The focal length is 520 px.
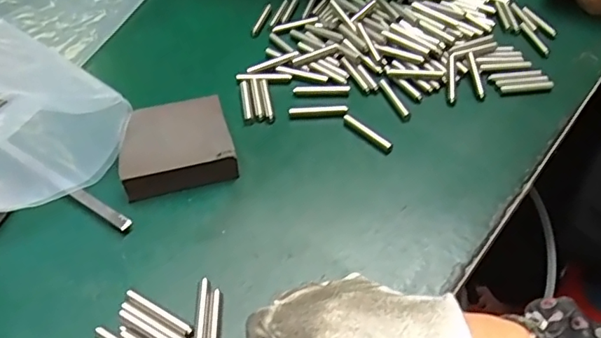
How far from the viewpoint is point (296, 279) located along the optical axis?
1.101 ft

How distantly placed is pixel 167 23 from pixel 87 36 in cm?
7.6

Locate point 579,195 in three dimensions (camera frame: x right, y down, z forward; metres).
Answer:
(0.314, 0.030, 0.587)

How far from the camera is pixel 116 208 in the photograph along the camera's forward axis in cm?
36.7

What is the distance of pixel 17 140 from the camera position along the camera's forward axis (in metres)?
0.406

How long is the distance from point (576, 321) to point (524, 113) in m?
0.243

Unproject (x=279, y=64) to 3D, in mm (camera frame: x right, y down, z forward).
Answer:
(-19, -95, 472)

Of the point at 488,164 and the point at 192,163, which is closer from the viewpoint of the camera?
the point at 192,163

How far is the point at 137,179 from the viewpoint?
36.3 centimetres

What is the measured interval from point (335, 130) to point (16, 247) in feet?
0.816

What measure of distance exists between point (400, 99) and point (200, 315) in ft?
0.815

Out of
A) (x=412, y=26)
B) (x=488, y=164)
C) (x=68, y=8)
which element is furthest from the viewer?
(x=68, y=8)

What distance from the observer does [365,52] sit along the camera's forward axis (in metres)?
0.478

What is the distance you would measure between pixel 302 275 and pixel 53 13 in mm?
395

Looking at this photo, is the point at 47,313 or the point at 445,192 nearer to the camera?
the point at 47,313

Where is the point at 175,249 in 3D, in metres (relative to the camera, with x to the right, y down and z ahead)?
(-0.083, 0.053, 0.348)

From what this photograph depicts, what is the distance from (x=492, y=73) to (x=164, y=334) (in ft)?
1.149

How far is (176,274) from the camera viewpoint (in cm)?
33.5

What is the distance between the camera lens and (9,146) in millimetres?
402

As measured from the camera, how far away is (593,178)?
57.7 centimetres

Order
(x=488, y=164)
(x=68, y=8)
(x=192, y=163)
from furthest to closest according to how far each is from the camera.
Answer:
(x=68, y=8)
(x=488, y=164)
(x=192, y=163)

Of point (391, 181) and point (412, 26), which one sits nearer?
point (391, 181)

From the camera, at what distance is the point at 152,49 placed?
19.25 inches
